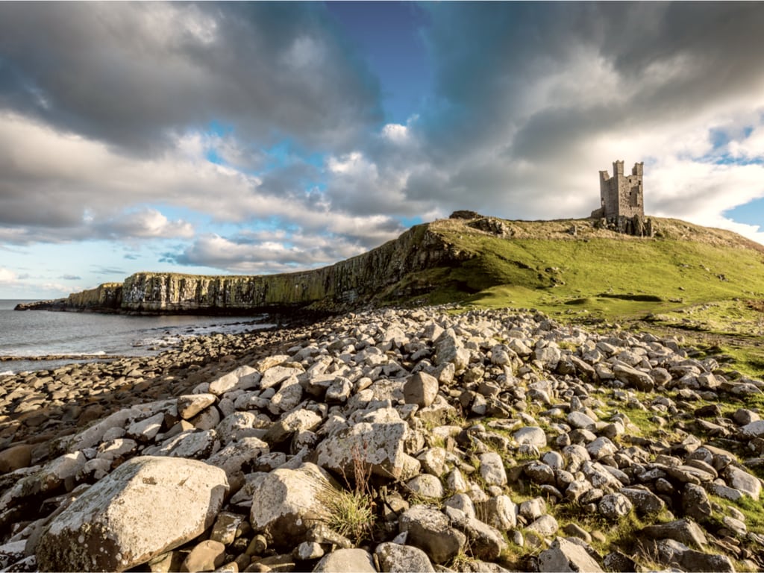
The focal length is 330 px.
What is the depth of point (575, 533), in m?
4.172
